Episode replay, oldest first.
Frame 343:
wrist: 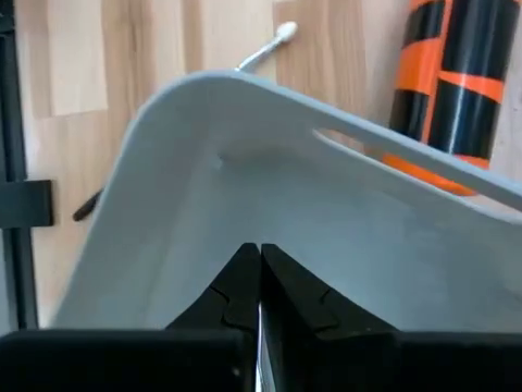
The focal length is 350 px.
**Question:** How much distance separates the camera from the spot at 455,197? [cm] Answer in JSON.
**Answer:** {"value_cm": 14.7}

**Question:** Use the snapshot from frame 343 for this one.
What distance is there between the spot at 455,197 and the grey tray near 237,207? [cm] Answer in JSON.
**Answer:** {"value_cm": 8.9}

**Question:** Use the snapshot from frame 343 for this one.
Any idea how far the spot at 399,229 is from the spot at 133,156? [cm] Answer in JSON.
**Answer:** {"value_cm": 11.3}

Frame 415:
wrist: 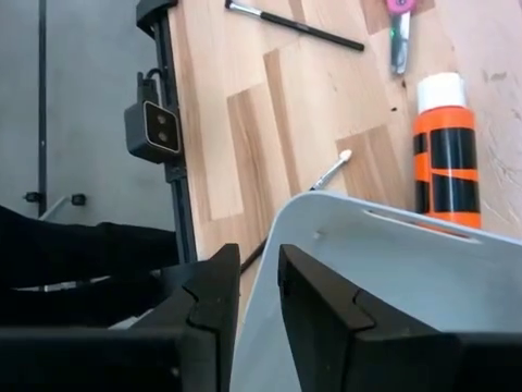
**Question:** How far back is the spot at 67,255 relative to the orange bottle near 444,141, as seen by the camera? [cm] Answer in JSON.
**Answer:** {"value_cm": 59.4}

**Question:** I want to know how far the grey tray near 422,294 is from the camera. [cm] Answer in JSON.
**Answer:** {"value_cm": 23.8}

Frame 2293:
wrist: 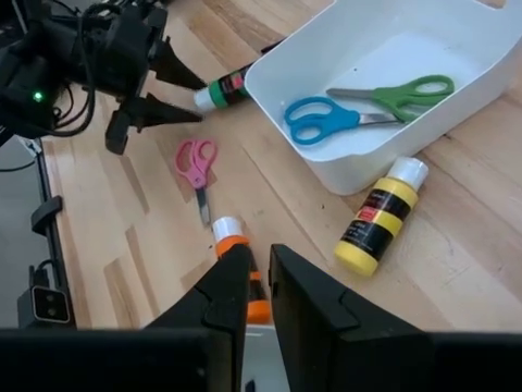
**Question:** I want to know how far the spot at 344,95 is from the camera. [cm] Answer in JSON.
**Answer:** {"value_cm": 37.3}

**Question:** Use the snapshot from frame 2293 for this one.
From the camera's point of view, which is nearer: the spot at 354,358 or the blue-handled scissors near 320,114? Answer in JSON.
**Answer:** {"value": "spot at 354,358"}

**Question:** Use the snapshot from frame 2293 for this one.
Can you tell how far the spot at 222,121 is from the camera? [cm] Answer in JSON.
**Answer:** {"value_cm": 43.5}

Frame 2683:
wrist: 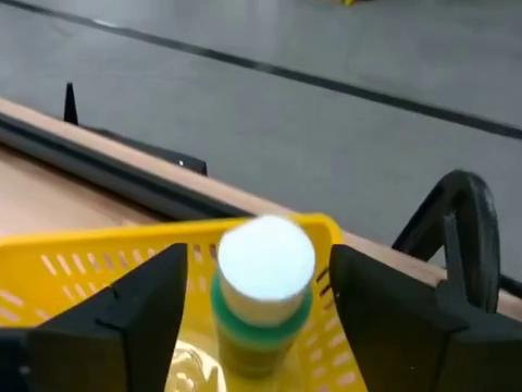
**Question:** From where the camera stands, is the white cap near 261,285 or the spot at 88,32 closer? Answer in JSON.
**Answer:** {"value": "white cap near 261,285"}

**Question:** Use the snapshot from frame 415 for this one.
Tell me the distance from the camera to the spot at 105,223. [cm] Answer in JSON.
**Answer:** {"value_cm": 96.8}

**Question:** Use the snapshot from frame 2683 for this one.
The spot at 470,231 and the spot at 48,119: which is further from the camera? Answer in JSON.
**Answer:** {"value": "spot at 48,119"}

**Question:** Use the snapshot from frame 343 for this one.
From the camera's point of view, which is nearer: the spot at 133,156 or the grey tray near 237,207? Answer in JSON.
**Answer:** {"value": "spot at 133,156"}

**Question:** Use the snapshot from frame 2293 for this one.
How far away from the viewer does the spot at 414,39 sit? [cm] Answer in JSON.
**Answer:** {"value_cm": 37.3}

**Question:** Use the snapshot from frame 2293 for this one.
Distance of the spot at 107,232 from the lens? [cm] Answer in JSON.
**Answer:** {"value_cm": 43.1}

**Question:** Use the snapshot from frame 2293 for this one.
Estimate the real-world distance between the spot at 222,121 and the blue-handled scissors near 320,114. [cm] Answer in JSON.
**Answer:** {"value_cm": 12.8}

